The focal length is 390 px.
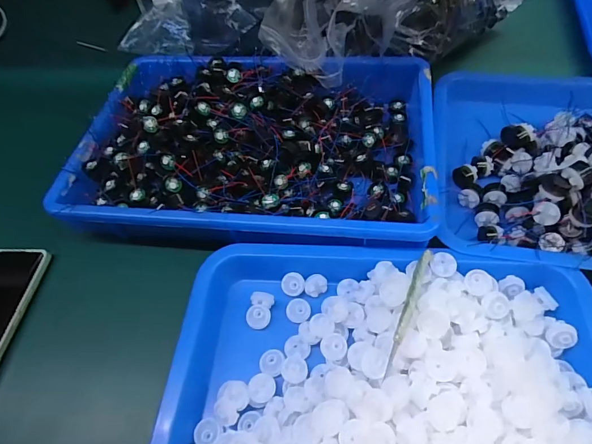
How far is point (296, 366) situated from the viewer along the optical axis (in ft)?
1.00

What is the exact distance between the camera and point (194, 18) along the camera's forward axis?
0.54 metres

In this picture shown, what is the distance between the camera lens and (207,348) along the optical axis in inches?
12.72

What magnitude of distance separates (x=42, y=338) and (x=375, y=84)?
1.389 ft

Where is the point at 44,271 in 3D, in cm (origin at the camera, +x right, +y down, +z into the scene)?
(-24.2, 4.8, 38.6)

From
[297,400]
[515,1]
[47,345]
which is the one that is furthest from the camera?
[515,1]

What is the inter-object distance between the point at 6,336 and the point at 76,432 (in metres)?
0.11

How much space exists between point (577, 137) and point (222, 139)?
34.6 centimetres

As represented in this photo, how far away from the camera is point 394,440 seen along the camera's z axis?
0.24m

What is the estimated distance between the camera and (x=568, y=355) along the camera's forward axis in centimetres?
28.7

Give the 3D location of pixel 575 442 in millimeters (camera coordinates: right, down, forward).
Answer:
(177, 139, 234)

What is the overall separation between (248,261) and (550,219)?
270 millimetres

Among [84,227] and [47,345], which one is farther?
[84,227]

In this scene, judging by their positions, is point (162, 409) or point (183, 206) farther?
point (183, 206)

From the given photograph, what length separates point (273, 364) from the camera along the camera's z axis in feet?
1.04

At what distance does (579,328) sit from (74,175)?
469 millimetres

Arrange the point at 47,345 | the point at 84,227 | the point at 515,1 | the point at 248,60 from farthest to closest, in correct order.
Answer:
the point at 515,1 → the point at 248,60 → the point at 84,227 → the point at 47,345

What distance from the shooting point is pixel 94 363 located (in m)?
0.37

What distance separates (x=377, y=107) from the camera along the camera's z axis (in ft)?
1.48

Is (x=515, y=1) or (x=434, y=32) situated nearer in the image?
(x=434, y=32)

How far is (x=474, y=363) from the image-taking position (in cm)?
25.9

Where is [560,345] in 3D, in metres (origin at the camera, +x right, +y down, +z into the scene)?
(0.202, 0.094, 0.283)

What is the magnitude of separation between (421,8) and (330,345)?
376 millimetres
